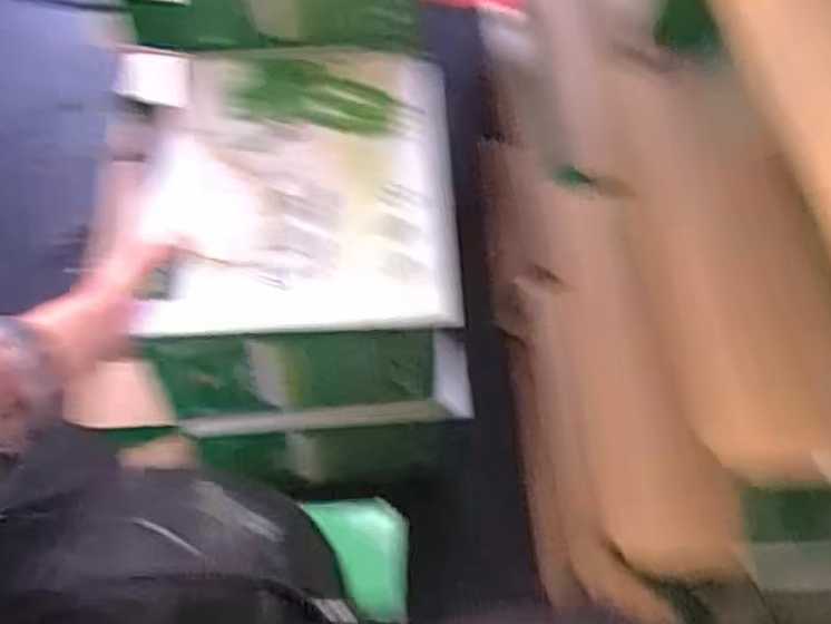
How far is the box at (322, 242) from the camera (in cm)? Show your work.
Endpoints: (300, 48), (300, 430)
True span: about 38.1 cm
Span in the image = 430 - 48 = 382 px
Focal length: about 790 px
Distance = focal length * true span / span in the image = 790 * 38.1 / 382 = 78.8 cm
